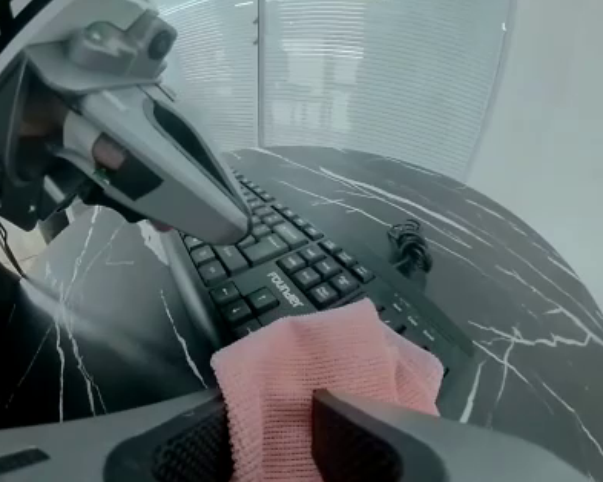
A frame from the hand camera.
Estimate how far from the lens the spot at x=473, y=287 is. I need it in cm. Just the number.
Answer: 20.3
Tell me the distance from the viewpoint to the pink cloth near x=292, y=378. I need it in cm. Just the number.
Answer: 10.7
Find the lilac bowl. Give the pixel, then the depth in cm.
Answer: Not in this picture.
